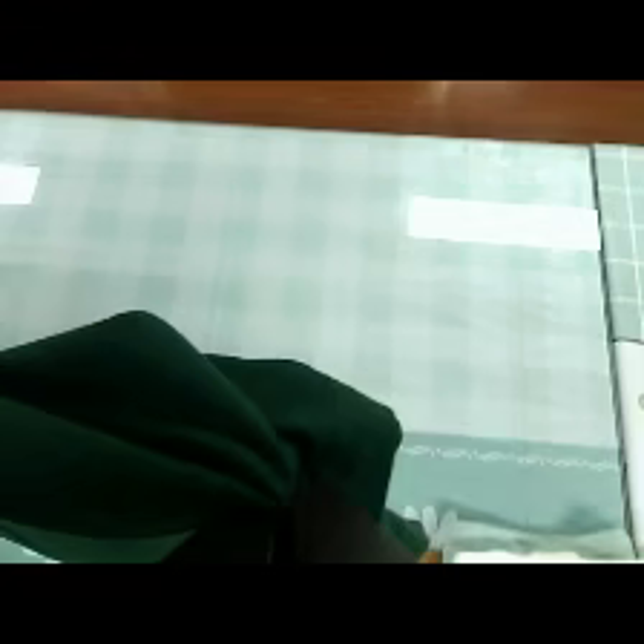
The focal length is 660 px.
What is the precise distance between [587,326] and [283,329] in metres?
0.324

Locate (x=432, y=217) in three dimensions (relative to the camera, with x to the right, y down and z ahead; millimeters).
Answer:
(177, -163, 762)

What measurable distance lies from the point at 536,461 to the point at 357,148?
42.0cm

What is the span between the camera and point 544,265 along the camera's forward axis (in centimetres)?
73.4

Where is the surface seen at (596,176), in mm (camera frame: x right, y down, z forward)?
(374, -214, 781)

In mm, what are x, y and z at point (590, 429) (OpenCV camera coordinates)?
(311, 72, 659)

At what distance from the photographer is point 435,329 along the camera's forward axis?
706 mm

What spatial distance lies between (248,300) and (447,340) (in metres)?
0.218

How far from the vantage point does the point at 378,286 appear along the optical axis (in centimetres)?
72.7

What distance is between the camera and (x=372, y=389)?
0.679 meters

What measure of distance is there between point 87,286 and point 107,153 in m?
0.185

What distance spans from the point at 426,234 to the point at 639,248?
235 mm

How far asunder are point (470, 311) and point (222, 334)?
0.880 feet

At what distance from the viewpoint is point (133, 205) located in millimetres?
775

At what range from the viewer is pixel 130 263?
2.440 ft

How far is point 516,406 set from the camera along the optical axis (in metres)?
0.670

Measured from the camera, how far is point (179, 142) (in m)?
0.811

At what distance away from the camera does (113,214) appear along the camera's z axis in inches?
30.32
